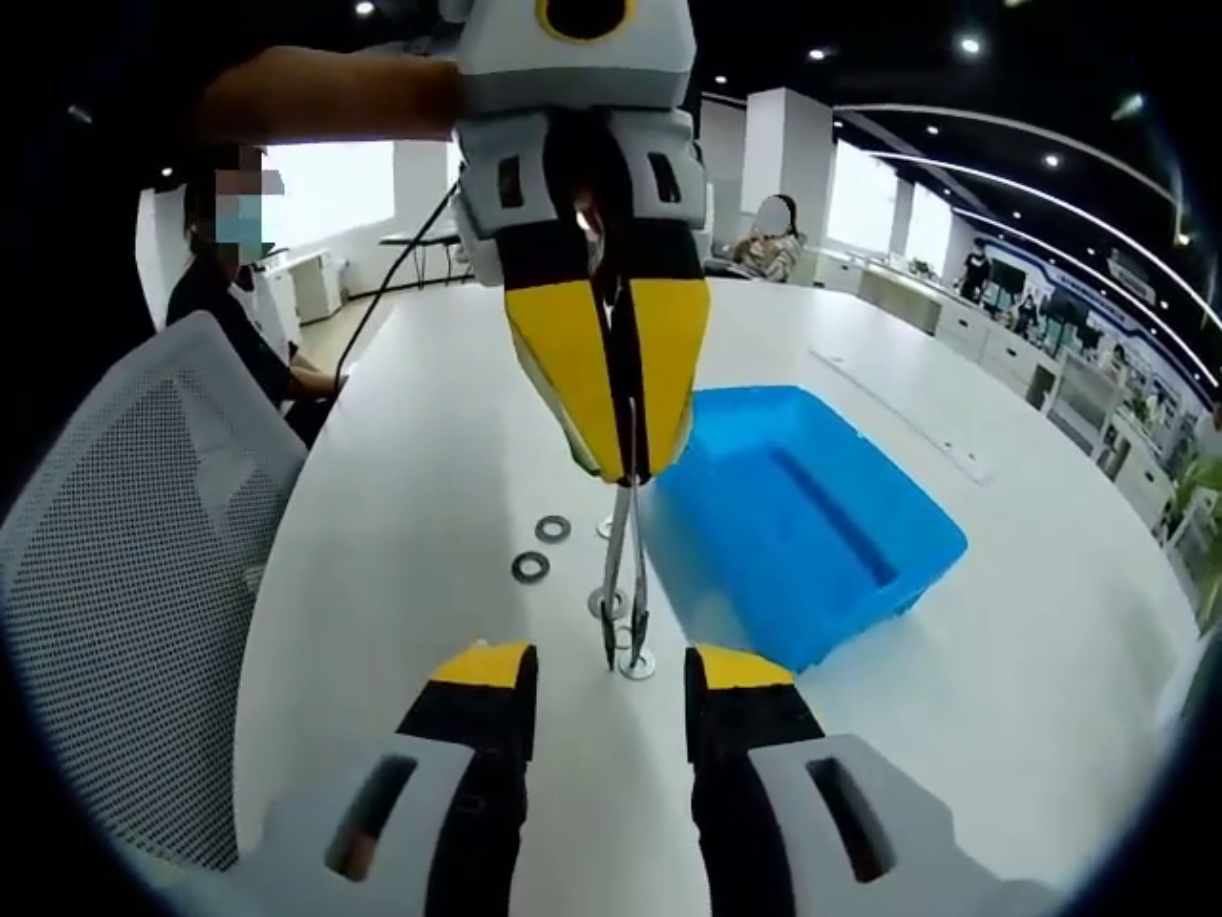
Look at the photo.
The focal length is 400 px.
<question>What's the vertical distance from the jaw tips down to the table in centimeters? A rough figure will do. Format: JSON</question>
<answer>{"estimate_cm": 4}</answer>
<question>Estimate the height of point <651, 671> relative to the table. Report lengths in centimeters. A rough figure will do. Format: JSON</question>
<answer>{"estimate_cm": 0}</answer>
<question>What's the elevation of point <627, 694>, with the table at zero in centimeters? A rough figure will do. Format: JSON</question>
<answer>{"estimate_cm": 0}</answer>
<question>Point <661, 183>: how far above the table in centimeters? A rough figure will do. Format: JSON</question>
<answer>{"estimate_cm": 17}</answer>
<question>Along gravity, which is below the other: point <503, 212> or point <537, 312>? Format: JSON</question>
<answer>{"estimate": "point <537, 312>"}</answer>
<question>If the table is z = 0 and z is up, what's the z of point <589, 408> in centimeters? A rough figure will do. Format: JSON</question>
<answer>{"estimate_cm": 12}</answer>
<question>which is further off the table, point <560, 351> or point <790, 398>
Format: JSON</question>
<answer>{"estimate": "point <560, 351>"}</answer>
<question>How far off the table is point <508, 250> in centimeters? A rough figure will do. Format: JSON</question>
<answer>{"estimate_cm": 15}</answer>
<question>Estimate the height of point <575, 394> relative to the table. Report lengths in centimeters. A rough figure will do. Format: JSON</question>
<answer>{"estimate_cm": 12}</answer>
